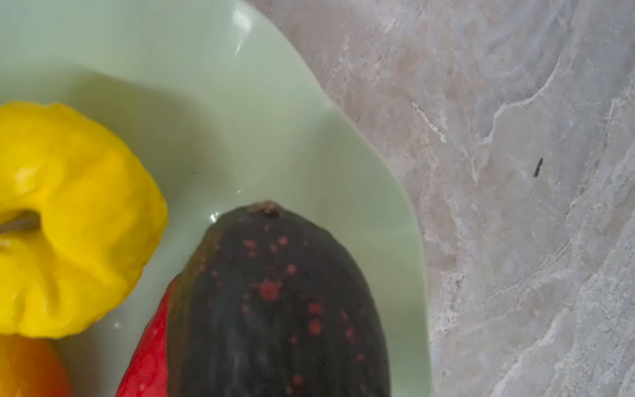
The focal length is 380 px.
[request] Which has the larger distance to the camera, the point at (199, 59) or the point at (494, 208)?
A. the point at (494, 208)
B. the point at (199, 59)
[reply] A
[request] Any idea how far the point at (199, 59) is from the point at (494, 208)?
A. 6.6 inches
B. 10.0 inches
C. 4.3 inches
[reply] A
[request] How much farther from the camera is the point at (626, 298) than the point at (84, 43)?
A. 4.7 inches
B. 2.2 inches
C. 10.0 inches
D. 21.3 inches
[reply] A
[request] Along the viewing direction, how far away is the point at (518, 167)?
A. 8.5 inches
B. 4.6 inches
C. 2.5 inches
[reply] A
